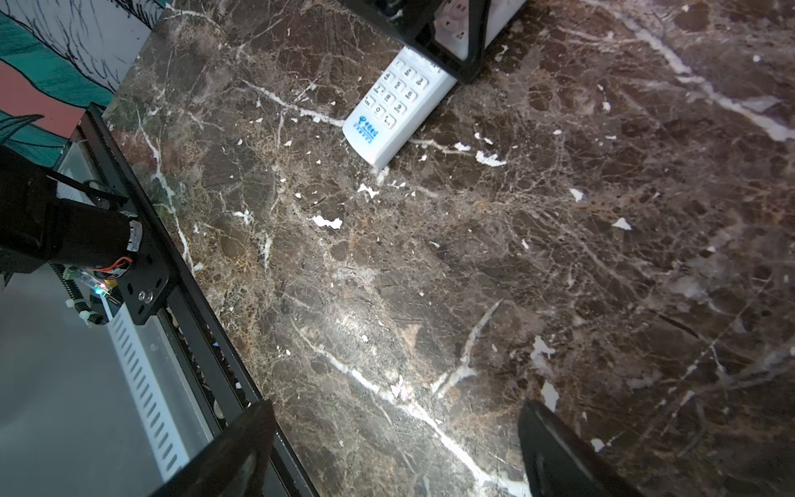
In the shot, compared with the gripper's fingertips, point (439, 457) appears lower.
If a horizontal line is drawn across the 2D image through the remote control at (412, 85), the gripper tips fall below it.
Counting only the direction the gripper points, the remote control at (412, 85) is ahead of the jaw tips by 17.1 centimeters.
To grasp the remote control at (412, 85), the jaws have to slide right.
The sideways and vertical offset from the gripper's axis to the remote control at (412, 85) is 1.6 centimeters to the right and 10.1 centimeters up.
